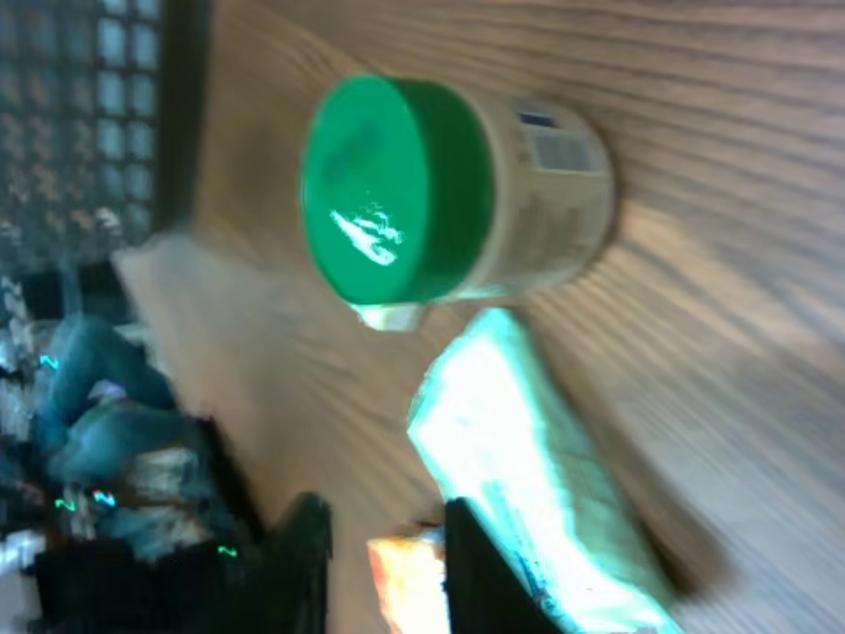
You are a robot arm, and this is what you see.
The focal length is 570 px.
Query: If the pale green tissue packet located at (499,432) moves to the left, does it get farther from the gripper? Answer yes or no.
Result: no
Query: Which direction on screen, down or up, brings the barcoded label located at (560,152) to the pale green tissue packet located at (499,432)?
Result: down
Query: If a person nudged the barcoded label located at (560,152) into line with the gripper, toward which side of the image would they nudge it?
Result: left
